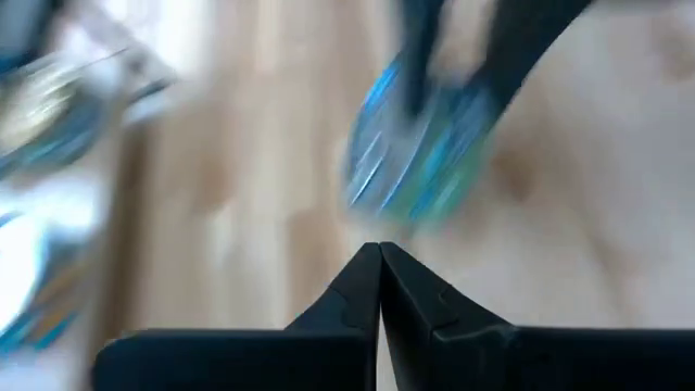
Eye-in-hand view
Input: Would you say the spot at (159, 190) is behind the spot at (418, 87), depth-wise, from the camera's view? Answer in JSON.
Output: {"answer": true}
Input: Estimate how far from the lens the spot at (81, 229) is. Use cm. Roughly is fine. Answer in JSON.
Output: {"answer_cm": 24}
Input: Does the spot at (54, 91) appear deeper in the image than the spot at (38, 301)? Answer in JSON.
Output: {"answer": true}
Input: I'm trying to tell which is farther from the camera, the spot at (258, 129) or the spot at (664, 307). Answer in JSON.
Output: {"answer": "spot at (258, 129)"}
